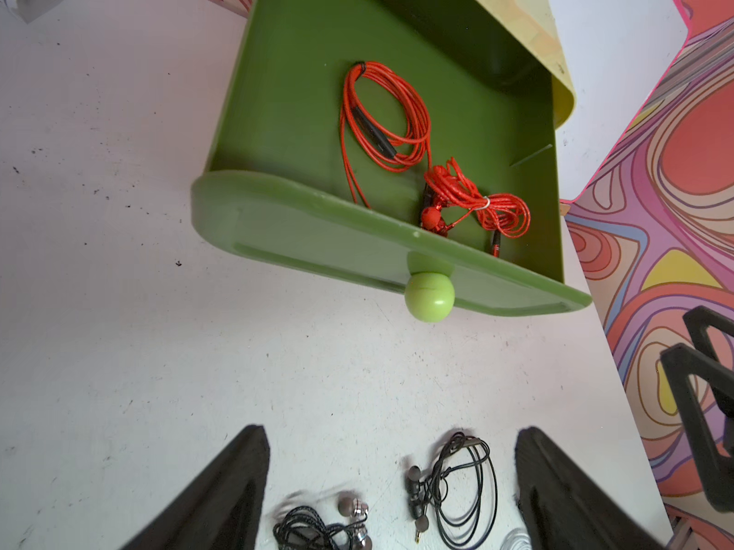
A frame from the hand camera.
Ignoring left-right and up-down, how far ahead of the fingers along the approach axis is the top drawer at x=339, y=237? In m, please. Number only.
0.036
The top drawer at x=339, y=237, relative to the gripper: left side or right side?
left
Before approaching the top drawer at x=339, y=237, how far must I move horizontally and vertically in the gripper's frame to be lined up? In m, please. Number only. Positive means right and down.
(-0.021, -0.050)
